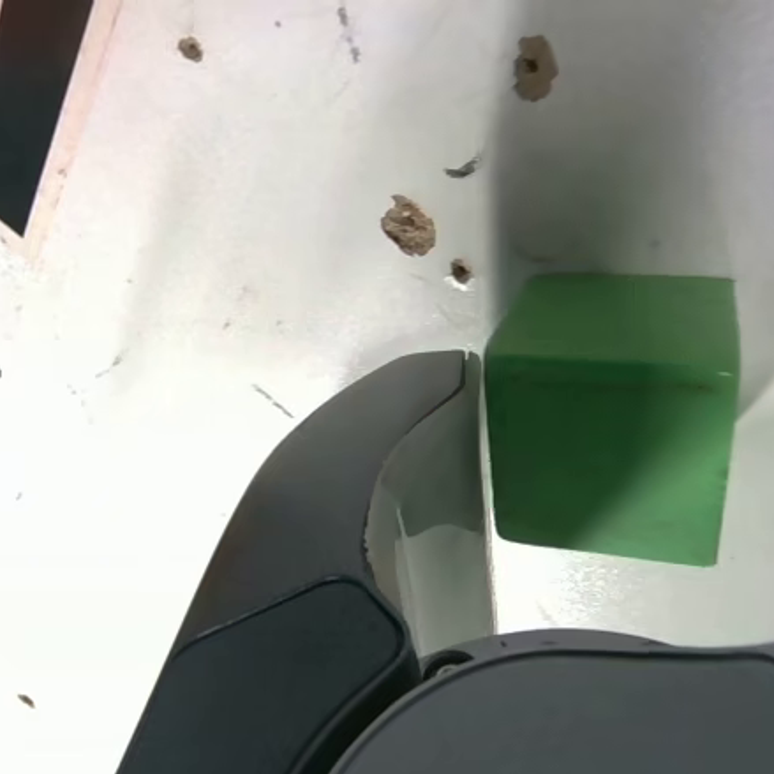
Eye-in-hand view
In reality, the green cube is 1.5 in wide.
